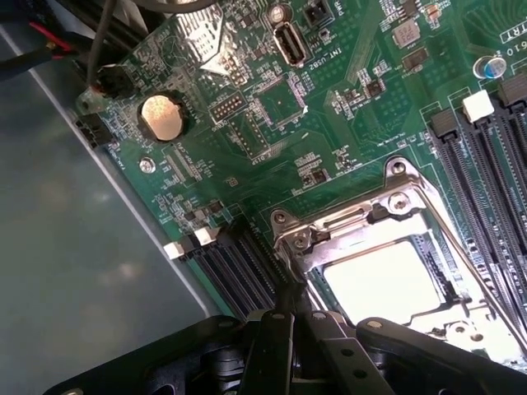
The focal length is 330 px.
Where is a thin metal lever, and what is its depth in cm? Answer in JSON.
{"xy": [450, 234], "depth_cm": 11.9}
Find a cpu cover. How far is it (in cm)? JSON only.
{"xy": [362, 225], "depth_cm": 13.7}
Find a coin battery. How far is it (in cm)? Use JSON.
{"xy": [162, 115], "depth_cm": 14.1}
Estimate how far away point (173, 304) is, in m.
0.16
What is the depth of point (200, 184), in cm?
15.6
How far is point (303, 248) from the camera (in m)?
0.15
